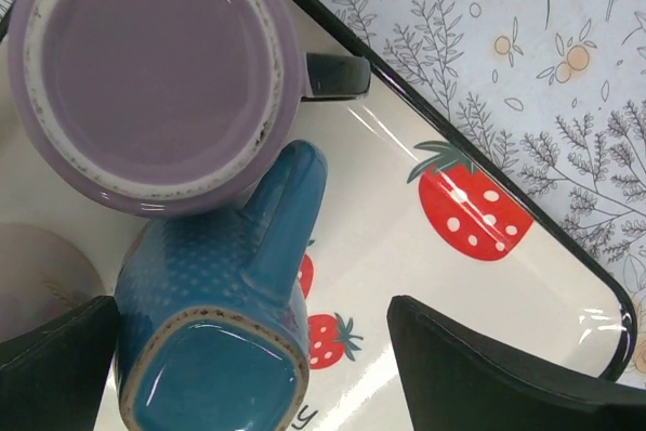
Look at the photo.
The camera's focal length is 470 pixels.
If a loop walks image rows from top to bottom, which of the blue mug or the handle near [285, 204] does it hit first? the handle
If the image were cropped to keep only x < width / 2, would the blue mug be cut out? no
